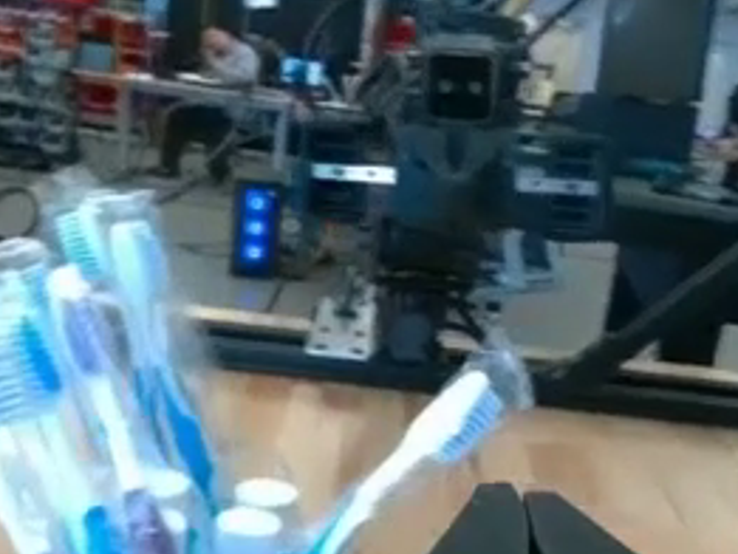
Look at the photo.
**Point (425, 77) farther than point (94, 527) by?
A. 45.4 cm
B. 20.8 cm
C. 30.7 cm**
C. 30.7 cm

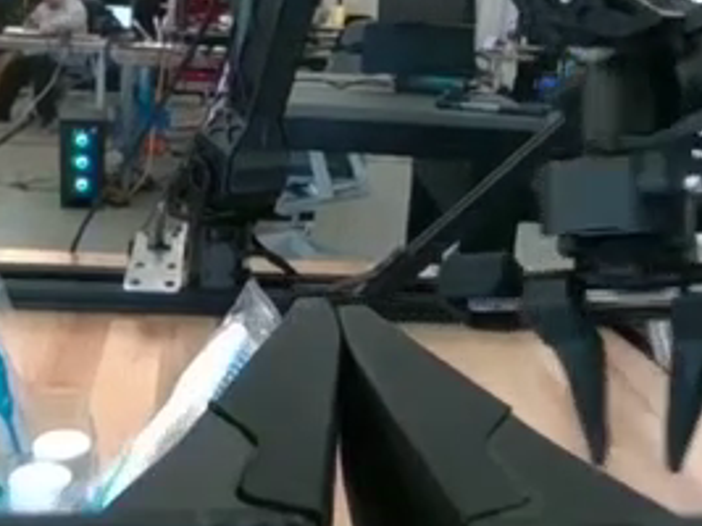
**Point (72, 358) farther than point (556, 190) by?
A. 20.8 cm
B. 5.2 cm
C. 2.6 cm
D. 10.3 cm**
A. 20.8 cm

